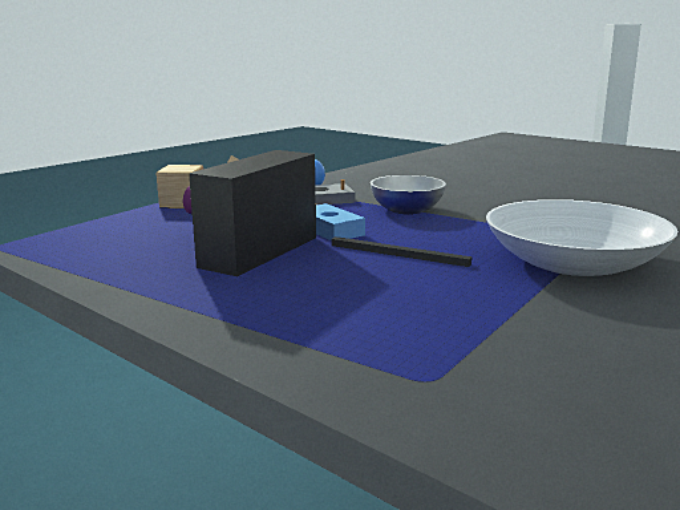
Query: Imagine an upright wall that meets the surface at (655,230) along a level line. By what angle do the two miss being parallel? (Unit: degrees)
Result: Roughly 33 degrees
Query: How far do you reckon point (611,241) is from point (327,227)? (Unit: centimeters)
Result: Roughly 28.3 centimeters
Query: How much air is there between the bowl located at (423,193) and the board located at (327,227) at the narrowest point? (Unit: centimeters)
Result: Roughly 6.0 centimeters
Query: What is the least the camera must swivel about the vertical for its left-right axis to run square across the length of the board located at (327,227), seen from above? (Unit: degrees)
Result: Roughly 34 degrees
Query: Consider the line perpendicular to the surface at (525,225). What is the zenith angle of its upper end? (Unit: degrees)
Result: Roughly 45 degrees
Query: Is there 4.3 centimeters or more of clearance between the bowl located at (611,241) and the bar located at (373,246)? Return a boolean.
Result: False
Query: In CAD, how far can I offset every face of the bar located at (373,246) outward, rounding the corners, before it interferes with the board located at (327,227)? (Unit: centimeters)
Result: Roughly 0.6 centimeters
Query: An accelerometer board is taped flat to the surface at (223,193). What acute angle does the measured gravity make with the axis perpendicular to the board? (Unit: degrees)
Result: Roughly 90 degrees
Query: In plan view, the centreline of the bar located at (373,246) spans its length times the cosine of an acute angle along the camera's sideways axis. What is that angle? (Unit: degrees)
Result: Roughly 28 degrees
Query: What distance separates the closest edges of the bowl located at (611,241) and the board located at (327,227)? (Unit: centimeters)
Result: Roughly 13.2 centimeters
